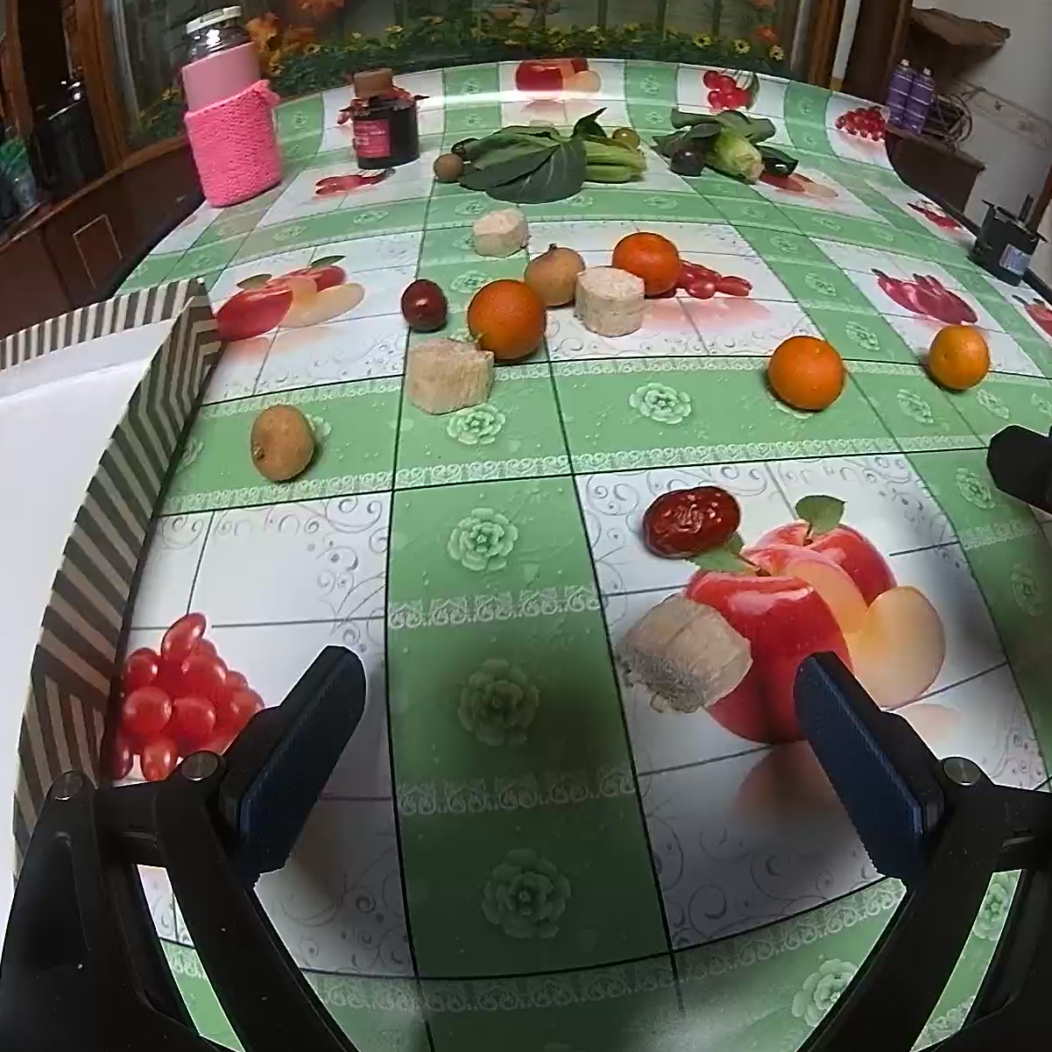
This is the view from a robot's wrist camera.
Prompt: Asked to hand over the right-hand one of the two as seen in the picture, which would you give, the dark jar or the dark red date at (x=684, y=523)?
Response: The dark red date.

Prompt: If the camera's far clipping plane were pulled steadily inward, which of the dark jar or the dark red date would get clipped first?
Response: The dark jar.

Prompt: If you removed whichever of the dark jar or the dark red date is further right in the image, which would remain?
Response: The dark jar.

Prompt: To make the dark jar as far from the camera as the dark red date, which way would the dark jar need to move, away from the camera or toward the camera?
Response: Toward the camera.

